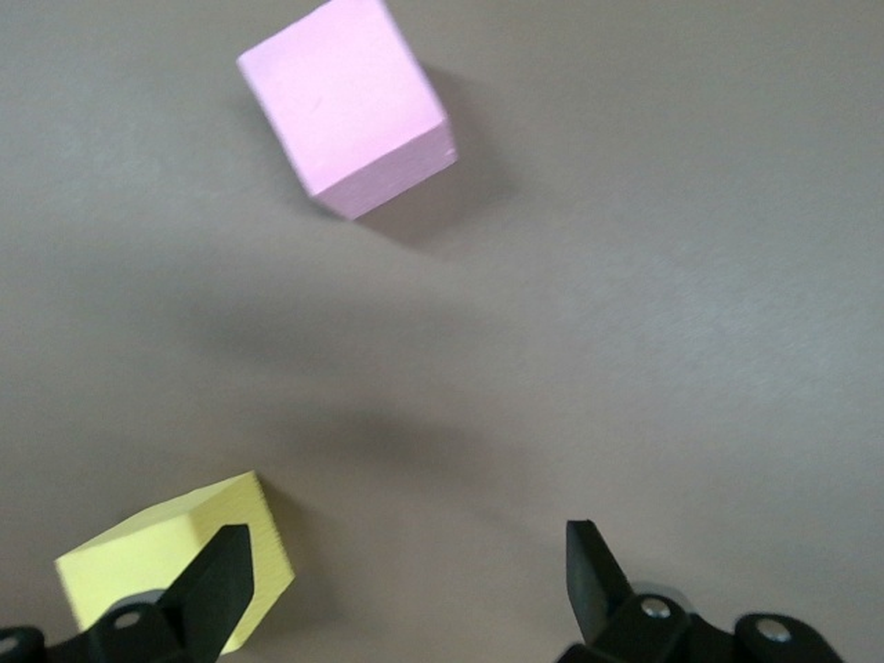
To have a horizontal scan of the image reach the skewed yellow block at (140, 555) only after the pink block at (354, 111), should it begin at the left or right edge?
Right.
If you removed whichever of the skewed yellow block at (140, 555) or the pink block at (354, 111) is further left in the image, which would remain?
The pink block.
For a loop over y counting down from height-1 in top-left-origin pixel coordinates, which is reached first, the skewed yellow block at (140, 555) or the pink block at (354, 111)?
The skewed yellow block.
